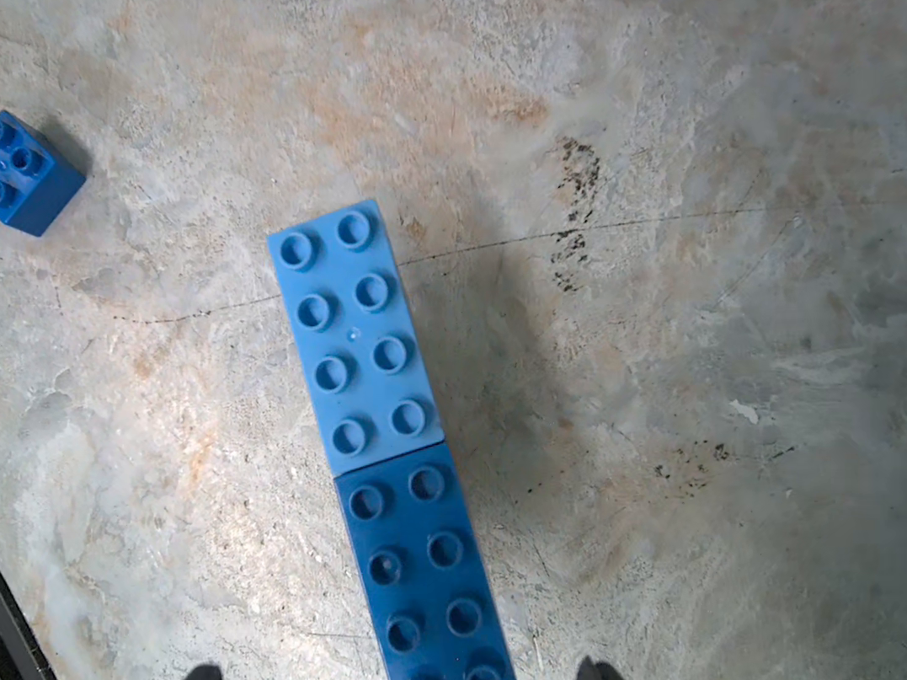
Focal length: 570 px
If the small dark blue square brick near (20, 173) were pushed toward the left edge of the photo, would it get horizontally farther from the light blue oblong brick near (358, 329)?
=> yes
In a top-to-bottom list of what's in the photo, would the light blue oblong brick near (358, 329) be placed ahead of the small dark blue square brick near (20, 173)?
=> no
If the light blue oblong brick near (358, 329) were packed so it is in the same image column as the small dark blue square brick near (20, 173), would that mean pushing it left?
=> yes
